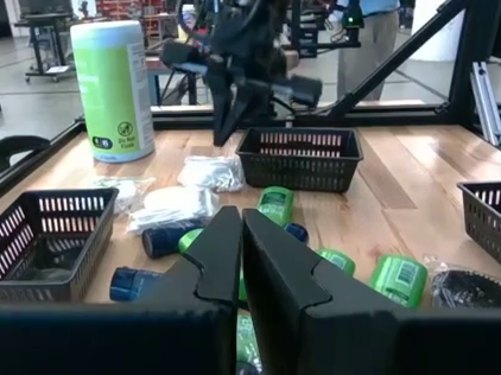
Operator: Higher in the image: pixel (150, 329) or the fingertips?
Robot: The fingertips are higher in the image.
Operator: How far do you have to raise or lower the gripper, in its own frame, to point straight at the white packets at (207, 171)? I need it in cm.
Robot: You'd move 13.5 cm down.
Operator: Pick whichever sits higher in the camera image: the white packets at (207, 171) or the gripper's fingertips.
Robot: In the camera image, the white packets at (207, 171) appears higher than the gripper's fingertips.
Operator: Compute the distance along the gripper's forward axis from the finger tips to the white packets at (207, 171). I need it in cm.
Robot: That'd be 40.2 cm.
